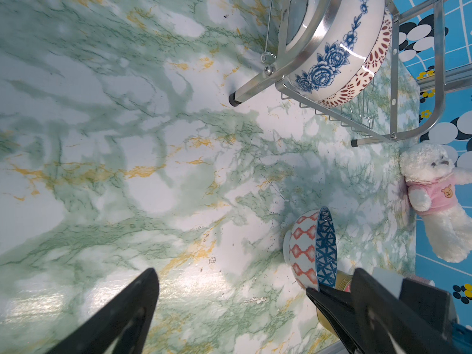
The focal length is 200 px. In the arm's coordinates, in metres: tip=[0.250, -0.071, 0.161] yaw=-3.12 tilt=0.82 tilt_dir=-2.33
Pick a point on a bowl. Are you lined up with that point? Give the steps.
Bowl: at (309, 242)
Going straight down, the gripper lands at: (167, 225)
Offset right in the image ≈ 0.146 m
Offset up in the image ≈ -0.024 m
Image right, in the arm's axes = (cos(yaw), sin(yaw)) = (cos(-3.12), sin(-3.12)) = (-1.000, -0.022)
Image up, in the arm's axes = (-sin(yaw), cos(yaw)) = (0.022, -1.000)
Move = offset right × image right + offset up × image up = 0.146 × (-1.000, -0.022) + (-0.024) × (0.022, -1.000) = (-0.147, 0.021) m
Goal = tip + move = (0.250, -0.071) + (-0.147, 0.021) = (0.103, -0.050) m
Distance to move = √((-0.147)² + 0.021²) = 0.148 m
Lined up (within 0.02 m)? 0.148 ≥ 0.02, so no
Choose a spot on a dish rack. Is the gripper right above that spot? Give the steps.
Dish rack: at (283, 63)
Going straight down, the gripper lands at: (167, 225)
Offset right in the image ≈ 0.069 m
Offset up in the image ≈ 0.145 m
Image right, in the arm's axes = (cos(yaw), sin(yaw)) = (cos(-3.12), sin(-3.12)) = (-1.000, -0.022)
Image up, in the arm's axes = (-sin(yaw), cos(yaw)) = (0.022, -1.000)
Move = offset right × image right + offset up × image up = 0.069 × (-1.000, -0.022) + 0.145 × (0.022, -1.000) = (-0.066, -0.147) m
Goal = tip + move = (0.250, -0.071) + (-0.066, -0.147) = (0.184, -0.218) m
Distance to move = √((-0.066)² + (-0.147)²) = 0.161 m
Lined up (within 0.02 m)? 0.161 ≥ 0.02, so no
